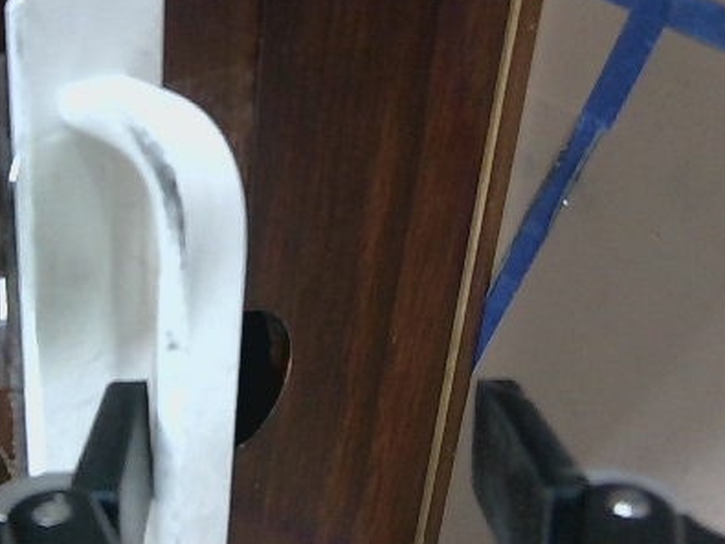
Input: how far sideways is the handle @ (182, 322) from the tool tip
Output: Left 2.1 centimeters.
